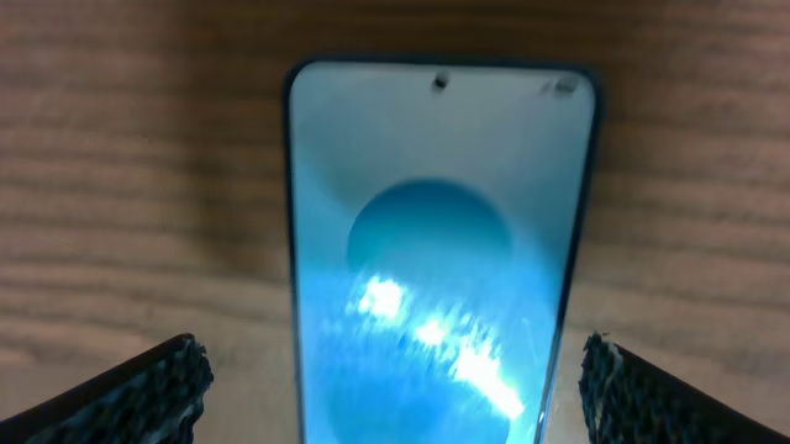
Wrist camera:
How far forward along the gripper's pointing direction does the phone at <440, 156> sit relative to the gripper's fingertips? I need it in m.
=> 0.018 metres.
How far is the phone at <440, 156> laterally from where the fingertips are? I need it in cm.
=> Right by 1.1 centimetres.
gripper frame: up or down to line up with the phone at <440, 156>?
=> Up.
